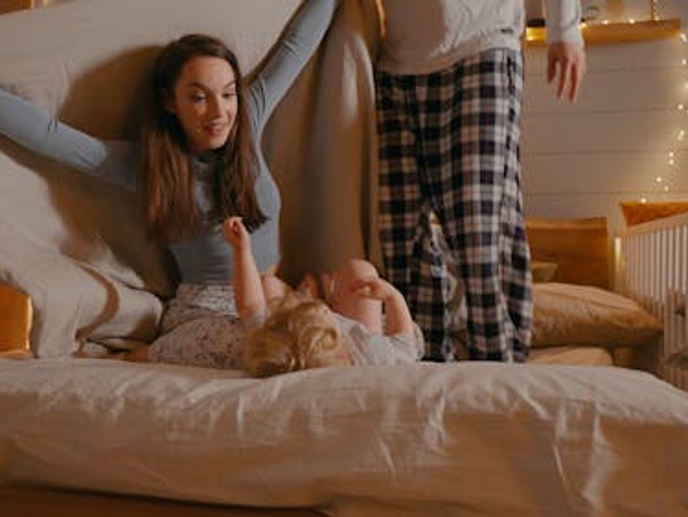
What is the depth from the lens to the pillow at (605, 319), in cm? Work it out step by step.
Edges: (533, 323), (662, 325)
Physical size across the view ≈ 35.8 cm
Apparent size = √((662 - 533)² + (325 - 323)²) = 129 px
Focal length ≈ 860 px
Depth = focal length · physical size / apparent size = 860 · 35.8 / 129 = 238.7 cm
